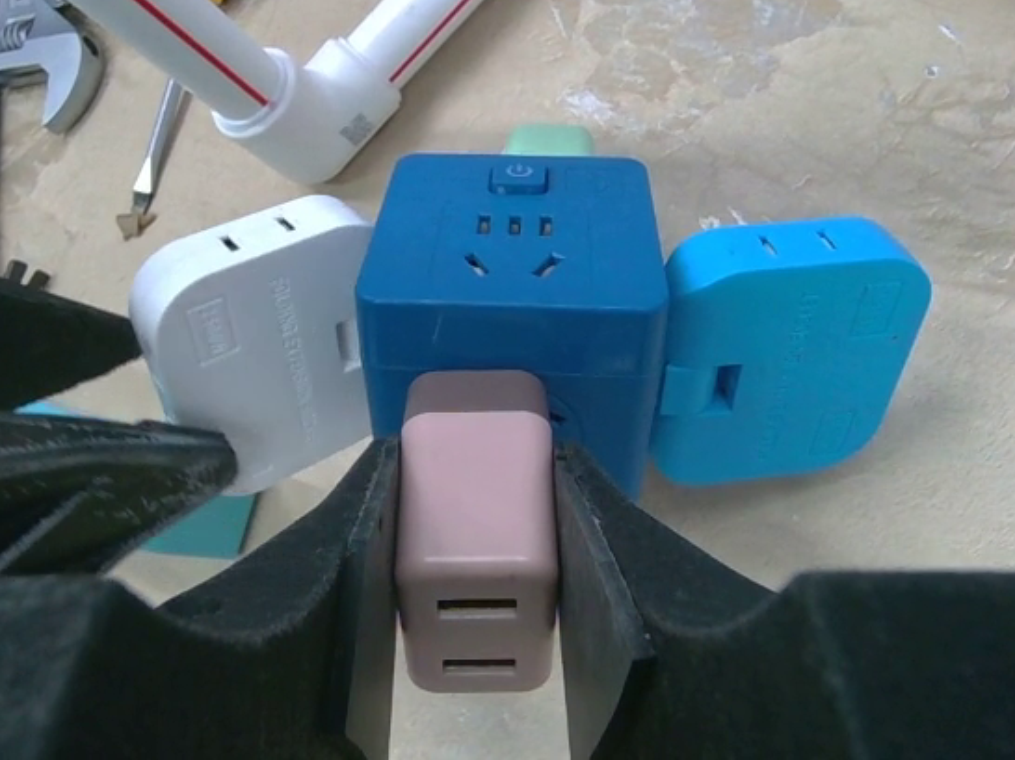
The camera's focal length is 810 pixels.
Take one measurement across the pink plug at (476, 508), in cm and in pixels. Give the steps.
True span ≈ 5.4 cm
Edges: (476, 372), (476, 690)
Apparent span = 690 - 372 = 318 px
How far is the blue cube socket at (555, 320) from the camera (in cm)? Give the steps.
True span ≈ 5.7 cm
Edges: (357, 302), (665, 330)
Apparent span = sqrt((665 - 357)^2 + (330 - 302)^2) = 309 px
Depth = focal length * true span / apparent span = 810 * 5.7 / 309 = 14.9 cm
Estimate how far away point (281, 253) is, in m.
0.165
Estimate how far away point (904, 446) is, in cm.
20.5
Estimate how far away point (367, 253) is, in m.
0.160
